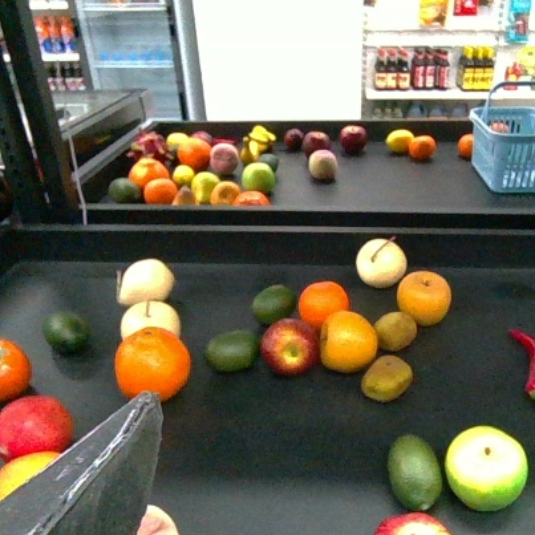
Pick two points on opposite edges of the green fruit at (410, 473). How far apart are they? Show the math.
True span ≈ 5.4 cm
Opposite edges: (389, 479), (438, 466)
Span in pixels = √((438 - 389)² + (479 - 466)²) = 51 px
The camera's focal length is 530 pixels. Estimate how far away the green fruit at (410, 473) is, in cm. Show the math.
Depth = focal length · true span / span in pixels = 530 · 5.4 / 51 = 56.1 cm
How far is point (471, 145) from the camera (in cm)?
171.5
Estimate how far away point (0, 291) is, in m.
0.95
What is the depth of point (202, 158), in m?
1.61
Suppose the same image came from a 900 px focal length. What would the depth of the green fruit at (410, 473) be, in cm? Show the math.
Depth = focal length · true span / span in pixels = 900 · 5.4 / 51 = 95.3 cm
